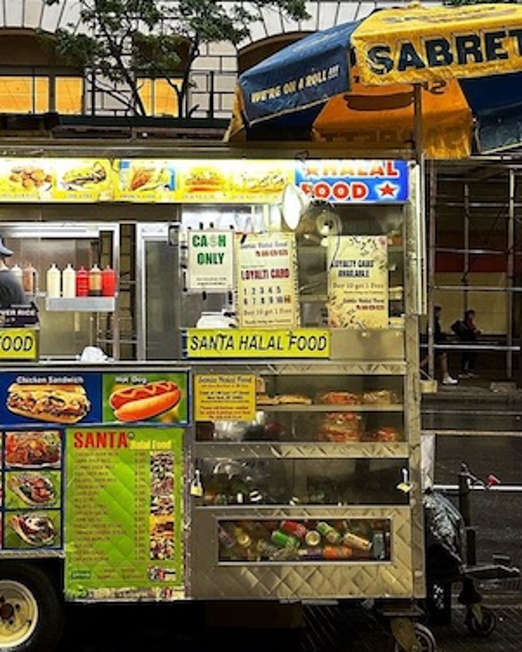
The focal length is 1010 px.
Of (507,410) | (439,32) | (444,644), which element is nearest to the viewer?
(439,32)

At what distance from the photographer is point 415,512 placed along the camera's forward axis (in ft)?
20.1

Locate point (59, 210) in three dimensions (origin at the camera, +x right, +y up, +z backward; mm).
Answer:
(-1248, 713, -6158)

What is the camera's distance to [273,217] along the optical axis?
6320 mm

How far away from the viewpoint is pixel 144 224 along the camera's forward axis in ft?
20.5

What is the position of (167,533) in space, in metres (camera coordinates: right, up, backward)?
(-0.55, -1.21, -5.99)

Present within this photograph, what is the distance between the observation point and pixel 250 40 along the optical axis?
25.4 meters

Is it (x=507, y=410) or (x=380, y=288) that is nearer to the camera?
(x=380, y=288)

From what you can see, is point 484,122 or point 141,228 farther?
point 484,122

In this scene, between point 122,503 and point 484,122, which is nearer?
point 122,503

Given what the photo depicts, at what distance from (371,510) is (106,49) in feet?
60.0

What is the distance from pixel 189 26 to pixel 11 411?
672 inches

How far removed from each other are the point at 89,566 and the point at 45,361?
121 cm

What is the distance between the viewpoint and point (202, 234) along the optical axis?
611 cm

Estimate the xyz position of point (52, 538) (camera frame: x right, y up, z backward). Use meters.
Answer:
(-1.21, -1.23, -5.91)

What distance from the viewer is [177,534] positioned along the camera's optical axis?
600 cm

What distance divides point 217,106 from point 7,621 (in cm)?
2044

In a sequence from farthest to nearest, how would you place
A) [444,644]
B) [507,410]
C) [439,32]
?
[507,410] → [444,644] → [439,32]

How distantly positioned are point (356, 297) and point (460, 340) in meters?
18.3

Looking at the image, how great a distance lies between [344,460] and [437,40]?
2.54 m

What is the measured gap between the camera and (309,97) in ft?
20.0

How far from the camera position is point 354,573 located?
607 centimetres

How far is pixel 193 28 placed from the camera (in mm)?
21213
